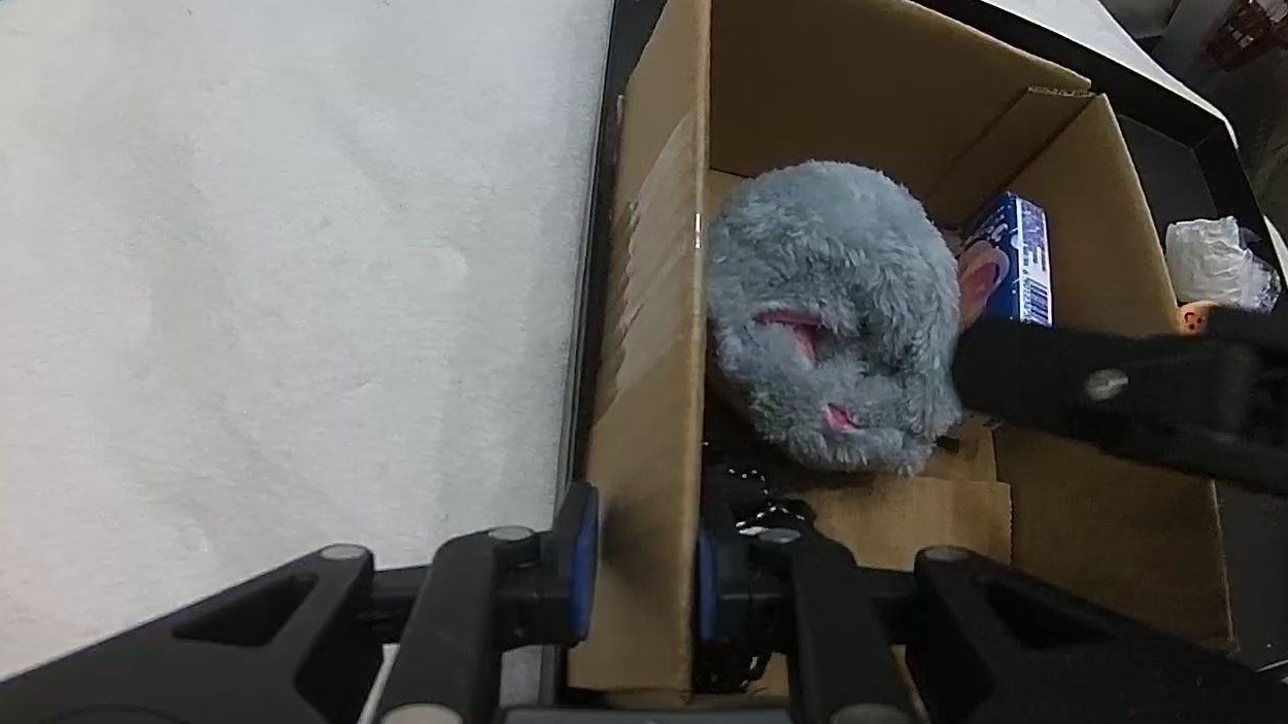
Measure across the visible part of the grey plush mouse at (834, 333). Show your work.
Physical size ≈ 8.0 cm
Endpoints: (834, 161), (834, 470)
Size in the image = 470 - 161 = 309 px
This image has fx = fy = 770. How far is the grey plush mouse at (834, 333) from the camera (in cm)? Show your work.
Distance from the camera = focal length * physical size / size in the image = 770 * 8.0 / 309 = 19.9 cm
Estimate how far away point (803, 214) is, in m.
0.18
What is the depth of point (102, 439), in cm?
18.8
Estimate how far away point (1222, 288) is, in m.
0.29
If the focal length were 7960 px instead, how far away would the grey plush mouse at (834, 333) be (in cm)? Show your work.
Distance from the camera = focal length * physical size / size in the image = 7960 * 8.0 / 309 = 206.1 cm
